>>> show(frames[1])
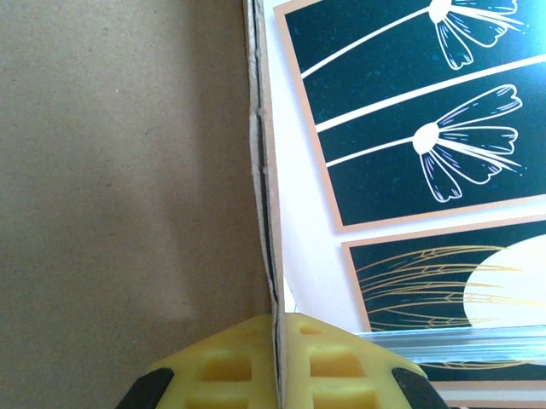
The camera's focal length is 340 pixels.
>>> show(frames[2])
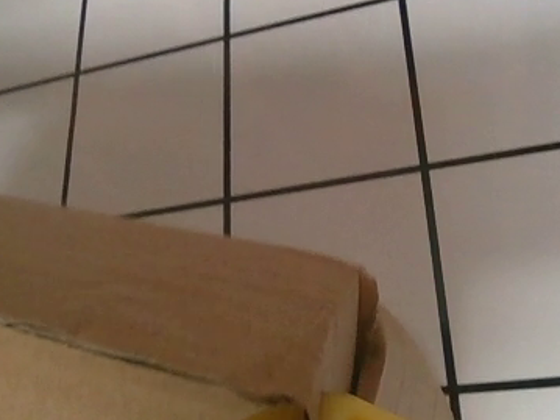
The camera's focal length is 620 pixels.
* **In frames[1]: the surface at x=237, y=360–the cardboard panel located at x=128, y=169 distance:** 8 centimeters
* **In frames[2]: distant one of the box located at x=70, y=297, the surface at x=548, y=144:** the surface at x=548, y=144
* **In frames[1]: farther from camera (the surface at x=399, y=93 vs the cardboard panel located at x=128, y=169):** the surface at x=399, y=93
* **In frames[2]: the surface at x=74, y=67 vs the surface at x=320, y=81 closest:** the surface at x=320, y=81
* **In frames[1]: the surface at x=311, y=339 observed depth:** 7 centimeters
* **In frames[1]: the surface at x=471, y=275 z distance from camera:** 54 centimeters
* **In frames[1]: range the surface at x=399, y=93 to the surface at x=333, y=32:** 11 centimeters
